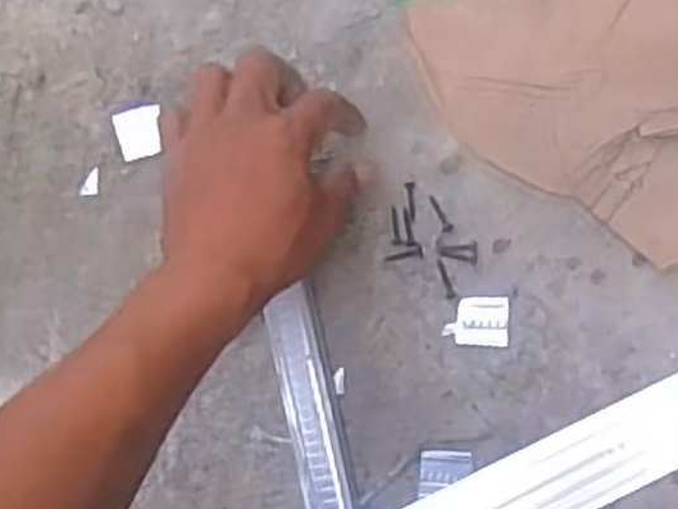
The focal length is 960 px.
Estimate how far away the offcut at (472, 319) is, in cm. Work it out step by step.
Edge pixels: (444, 328), (509, 328)
Physical span ≈ 3.7 cm
Apparent span = 509 - 444 = 65 px
Depth = focal length · physical span / apparent span = 960 · 3.7 / 65 = 54.6 cm
